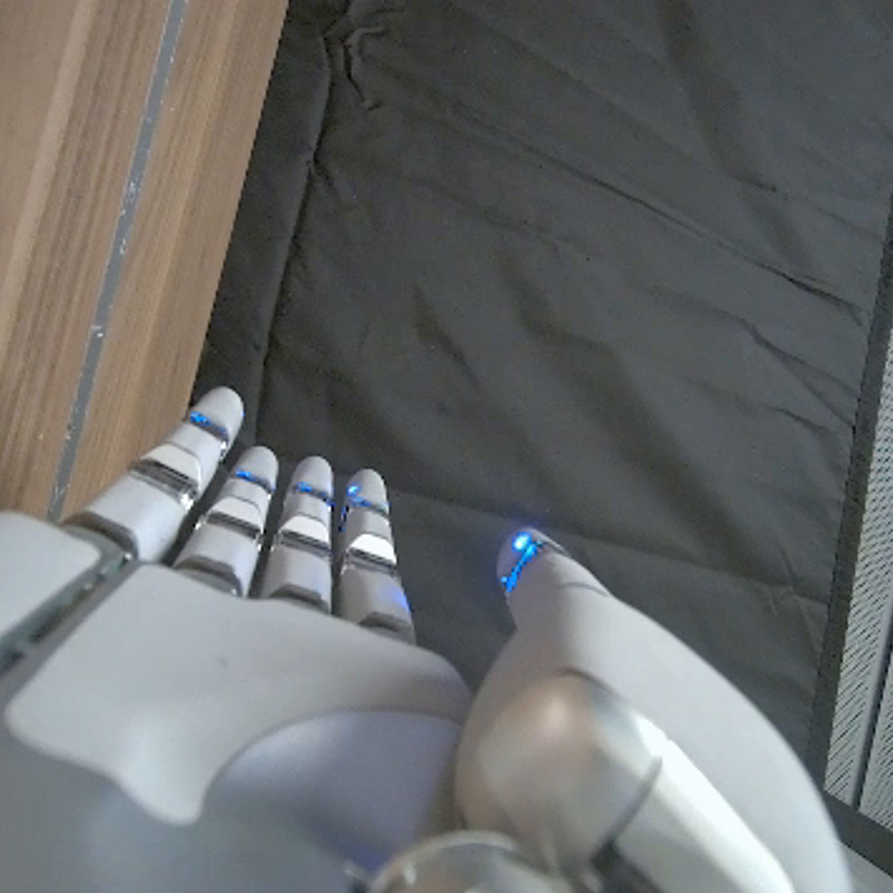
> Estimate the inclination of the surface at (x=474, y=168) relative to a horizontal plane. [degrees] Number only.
89
